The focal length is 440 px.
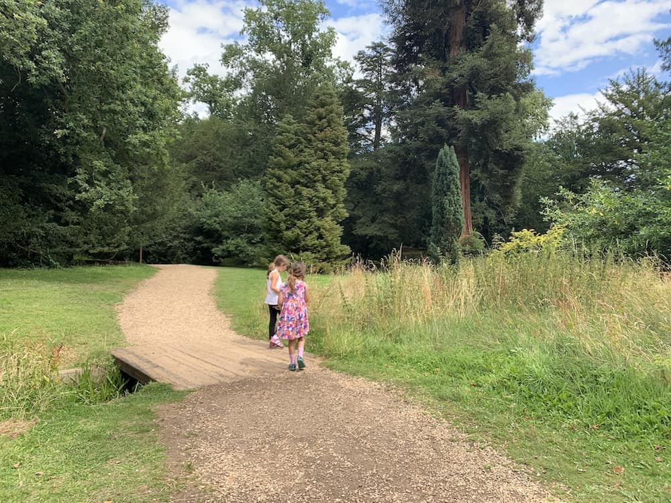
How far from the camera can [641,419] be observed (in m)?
3.40

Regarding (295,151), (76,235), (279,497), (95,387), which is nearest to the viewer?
(279,497)

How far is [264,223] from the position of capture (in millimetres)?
23250

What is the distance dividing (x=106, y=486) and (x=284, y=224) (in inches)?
783

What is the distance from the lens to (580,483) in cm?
268

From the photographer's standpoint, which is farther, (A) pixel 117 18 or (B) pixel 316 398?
(A) pixel 117 18

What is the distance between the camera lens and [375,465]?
117 inches

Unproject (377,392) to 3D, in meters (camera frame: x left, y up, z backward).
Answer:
(-0.43, -1.46, -4.52)

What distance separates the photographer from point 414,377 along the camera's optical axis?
4.85 meters

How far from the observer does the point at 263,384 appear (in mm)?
4828

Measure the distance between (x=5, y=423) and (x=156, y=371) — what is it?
172 cm

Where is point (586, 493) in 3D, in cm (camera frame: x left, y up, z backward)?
(-148, -143, -258)

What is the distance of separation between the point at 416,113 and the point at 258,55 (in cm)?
1973

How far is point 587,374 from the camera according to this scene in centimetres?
407

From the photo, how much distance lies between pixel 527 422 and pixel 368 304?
12.6 feet

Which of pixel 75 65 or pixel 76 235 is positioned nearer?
pixel 75 65

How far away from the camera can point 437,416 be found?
381 cm

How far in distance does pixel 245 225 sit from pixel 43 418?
24.4m

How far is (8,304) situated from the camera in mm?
8797

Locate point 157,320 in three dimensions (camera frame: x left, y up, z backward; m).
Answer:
(3.81, -1.48, -9.34)

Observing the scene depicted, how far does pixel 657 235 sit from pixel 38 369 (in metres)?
11.1

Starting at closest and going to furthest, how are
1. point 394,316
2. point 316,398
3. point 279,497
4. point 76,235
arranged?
point 279,497, point 316,398, point 394,316, point 76,235

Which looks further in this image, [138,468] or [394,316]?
[394,316]
